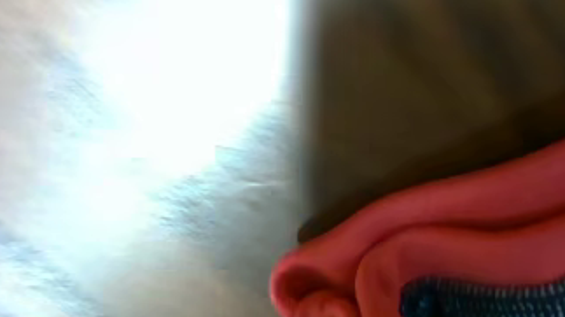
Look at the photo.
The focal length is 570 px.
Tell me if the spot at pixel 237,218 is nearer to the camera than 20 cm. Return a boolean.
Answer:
True
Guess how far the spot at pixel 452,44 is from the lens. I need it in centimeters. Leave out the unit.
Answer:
6.7
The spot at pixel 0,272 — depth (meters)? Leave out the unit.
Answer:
0.104
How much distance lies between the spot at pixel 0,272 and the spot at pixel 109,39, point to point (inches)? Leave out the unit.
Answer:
2.0
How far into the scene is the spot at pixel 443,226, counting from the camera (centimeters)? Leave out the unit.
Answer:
7.7
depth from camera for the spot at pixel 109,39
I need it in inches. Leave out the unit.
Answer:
3.0
